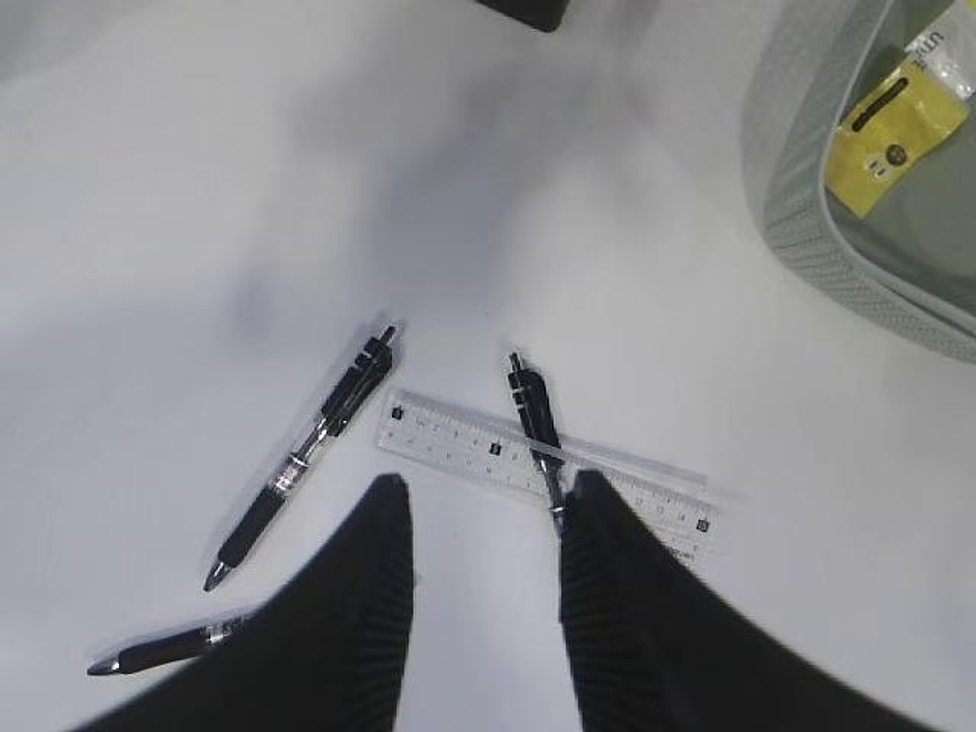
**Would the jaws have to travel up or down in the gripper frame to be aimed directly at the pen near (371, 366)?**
down

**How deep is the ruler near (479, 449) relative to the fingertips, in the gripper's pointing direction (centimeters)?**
~20.3 cm

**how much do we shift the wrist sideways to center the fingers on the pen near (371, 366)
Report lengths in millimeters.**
left by 49 mm

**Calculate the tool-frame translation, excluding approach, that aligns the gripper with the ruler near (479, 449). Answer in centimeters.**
right by 0.2 cm; down by 12.3 cm

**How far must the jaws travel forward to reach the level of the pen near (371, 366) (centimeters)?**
~21.5 cm

